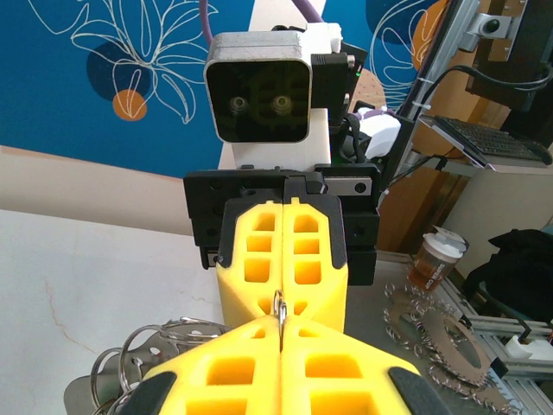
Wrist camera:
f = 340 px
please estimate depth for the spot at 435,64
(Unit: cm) around 66.9cm
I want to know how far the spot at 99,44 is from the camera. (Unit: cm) around 59.0cm
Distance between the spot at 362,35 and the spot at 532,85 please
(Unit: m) around 0.307m
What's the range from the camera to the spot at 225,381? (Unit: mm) around 74mm
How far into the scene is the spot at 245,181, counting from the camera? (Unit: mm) around 166mm
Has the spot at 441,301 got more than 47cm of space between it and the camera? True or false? true
